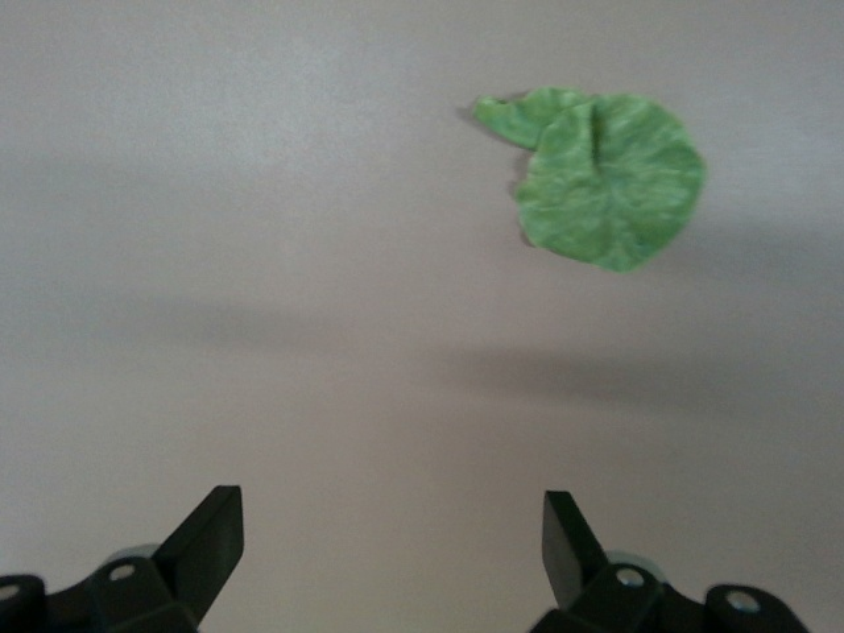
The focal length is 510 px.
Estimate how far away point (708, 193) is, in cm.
31.9
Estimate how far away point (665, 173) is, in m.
0.315
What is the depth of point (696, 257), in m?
0.331
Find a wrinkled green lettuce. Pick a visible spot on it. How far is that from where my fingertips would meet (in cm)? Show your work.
Where the fingertips would meet: pixel (394, 515), depth ≈ 16.4 cm
Wrinkled green lettuce: pixel (608, 191), depth ≈ 32.0 cm
Ahead = object depth − fingertip depth = 32.0 − 16.4 = 15.6 cm
Right of the fingertips ≈ 12.5 cm
Down from the fingertips ≈ -14.4 cm
Straight-line distance = √(ahead² + right² + down²) = √(15.6² + 12.5² + (-14.4)²) = 24.6 cm
